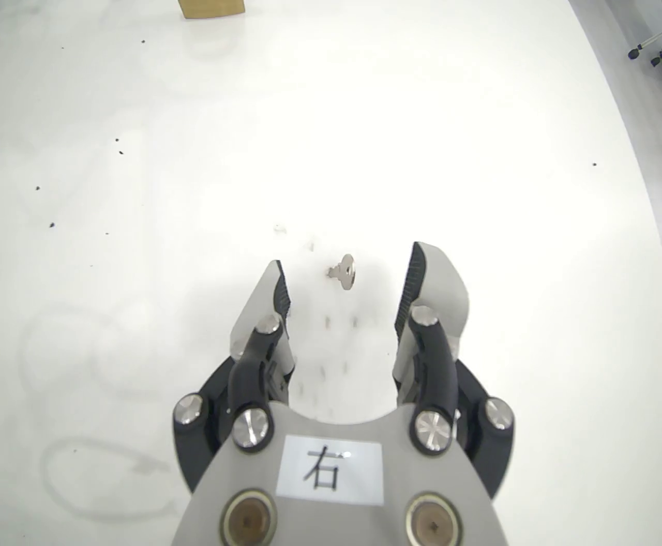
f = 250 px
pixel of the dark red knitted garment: Not in view
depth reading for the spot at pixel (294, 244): 6.2 inches
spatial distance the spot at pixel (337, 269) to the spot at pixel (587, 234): 8.3 inches
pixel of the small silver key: (346, 271)
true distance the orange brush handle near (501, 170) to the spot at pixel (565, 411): No orange brush handle in view
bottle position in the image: Can't see any bottle
